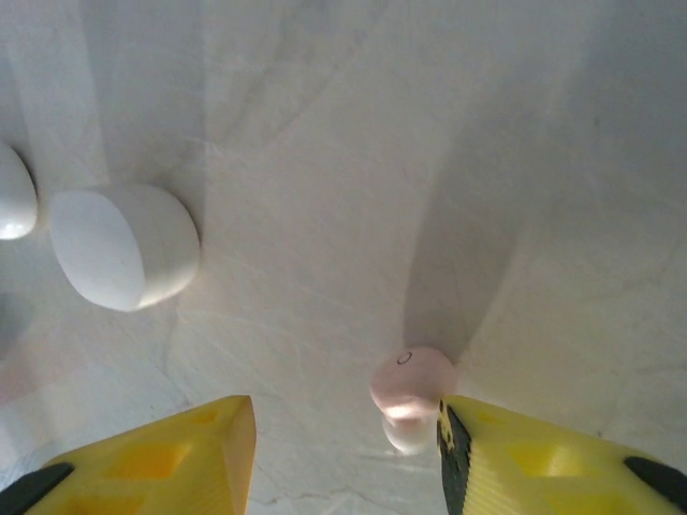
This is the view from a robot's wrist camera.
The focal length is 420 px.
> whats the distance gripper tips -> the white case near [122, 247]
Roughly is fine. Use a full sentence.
The white case near [122, 247] lies roughly 8cm from the fingertips.
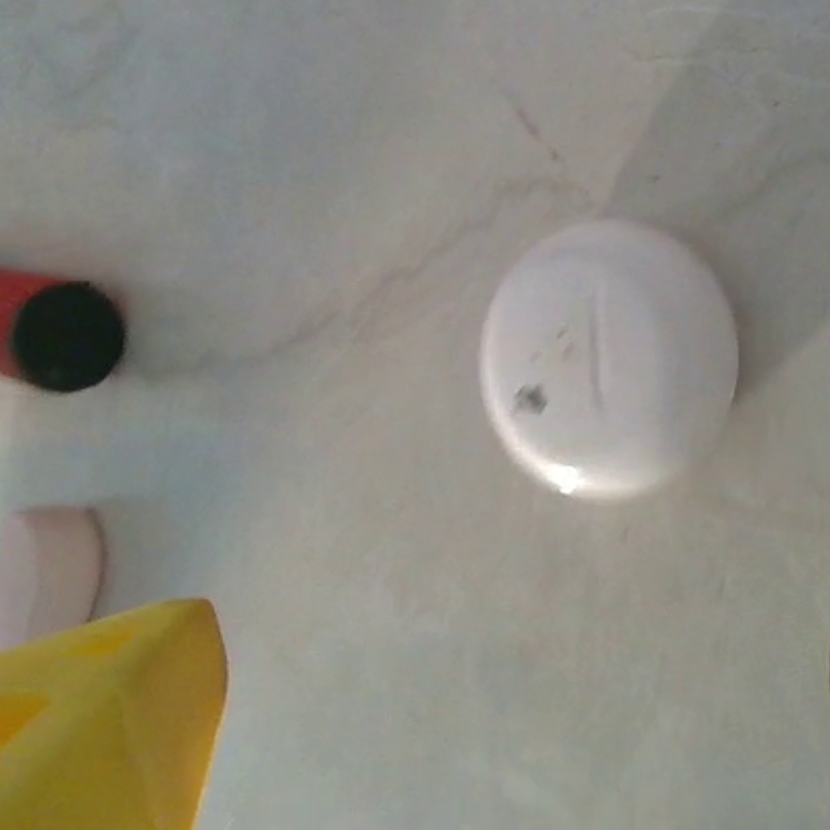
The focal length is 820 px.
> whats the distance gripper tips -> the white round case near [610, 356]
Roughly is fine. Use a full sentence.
The white round case near [610, 356] lies roughly 6cm from the fingertips.
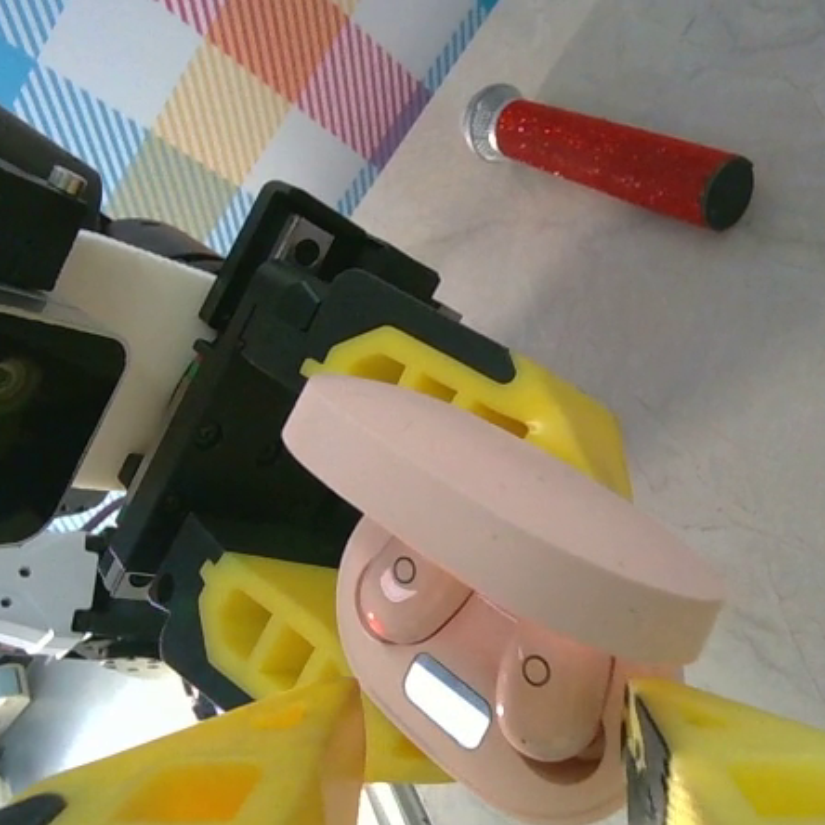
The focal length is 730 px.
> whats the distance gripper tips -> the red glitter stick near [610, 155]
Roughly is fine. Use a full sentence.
The red glitter stick near [610, 155] lies roughly 38cm from the fingertips.
